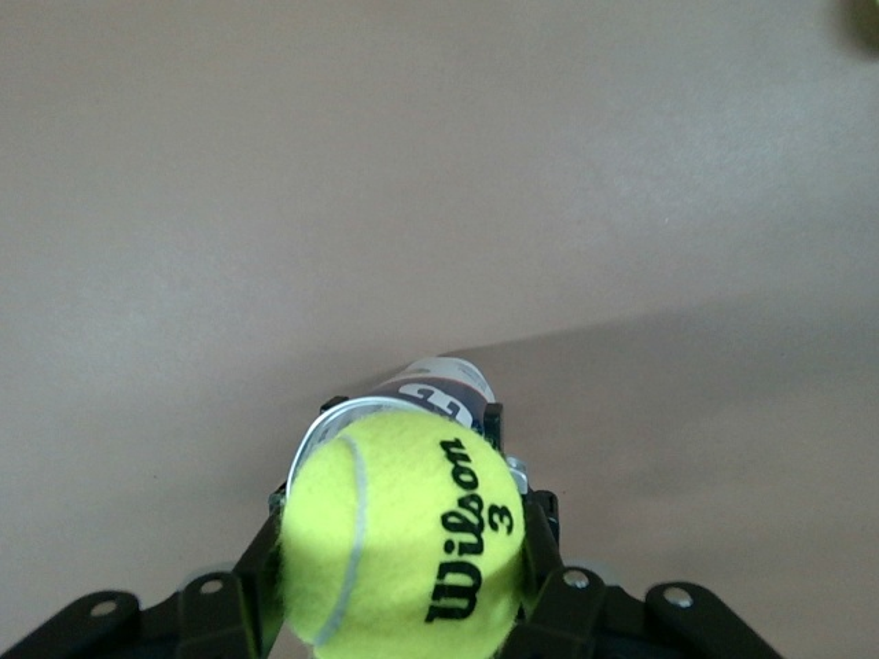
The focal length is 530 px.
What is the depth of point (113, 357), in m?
0.438
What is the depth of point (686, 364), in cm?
38.0
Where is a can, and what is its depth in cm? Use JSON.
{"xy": [447, 387], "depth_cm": 27.2}
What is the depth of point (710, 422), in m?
0.383
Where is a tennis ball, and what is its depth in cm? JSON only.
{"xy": [404, 525], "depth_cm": 11.4}
